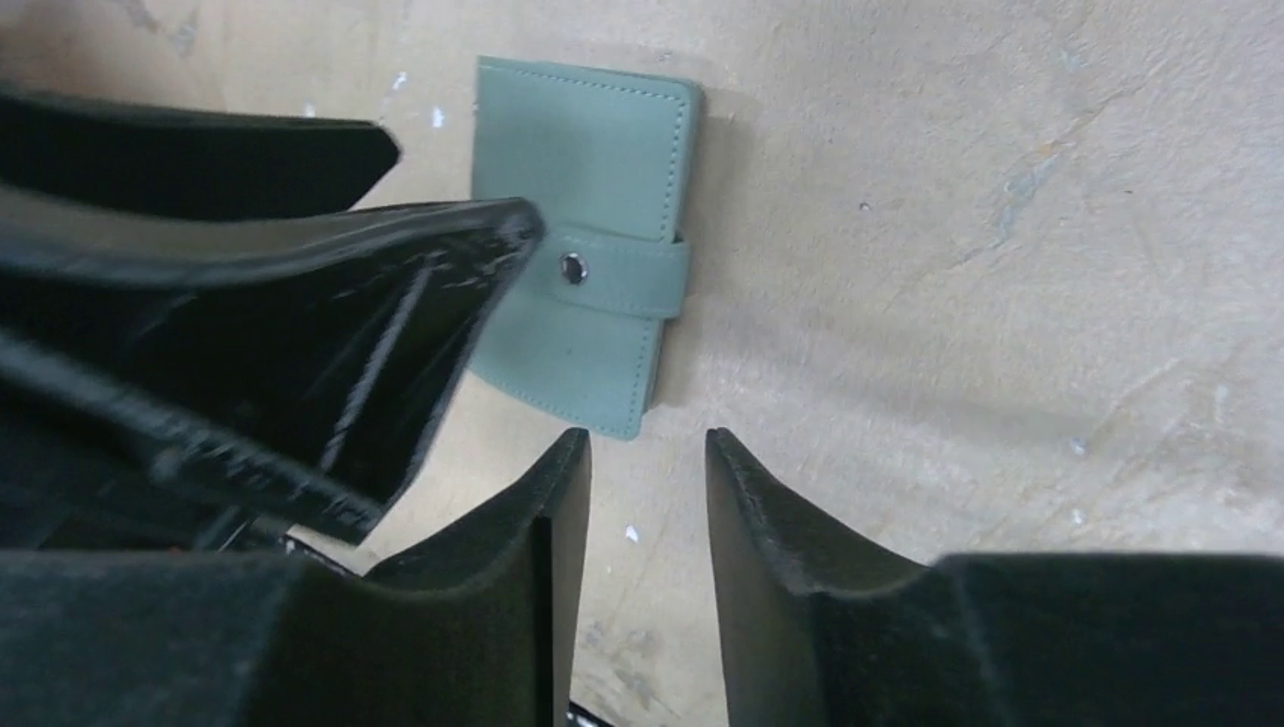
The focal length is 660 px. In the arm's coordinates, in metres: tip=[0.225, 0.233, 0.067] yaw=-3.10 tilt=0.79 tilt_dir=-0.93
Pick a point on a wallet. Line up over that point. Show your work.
Wallet: at (586, 129)
Spot straight below the gripper: (748, 376)
Gap right in the picture ≈ -0.043 m
Gap up in the picture ≈ 0.072 m
Picture right, in the arm's axes = (cos(yaw), sin(yaw)) = (cos(-3.10), sin(-3.10)) = (-0.999, -0.042)
Picture up, in the arm's axes = (-sin(yaw), cos(yaw)) = (0.042, -0.999)
Move = gap right × picture right + gap up × picture up = -0.043 × (-0.999, -0.042) + 0.072 × (0.042, -0.999) = (0.046, -0.070) m
Target = tip + move = (0.225, 0.233) + (0.046, -0.070) = (0.271, 0.163) m
Distance to move = √(0.046² + (-0.070)²) = 0.084 m
Lined up already (within 0.02 m)? 0.084 ≥ 0.02, so no
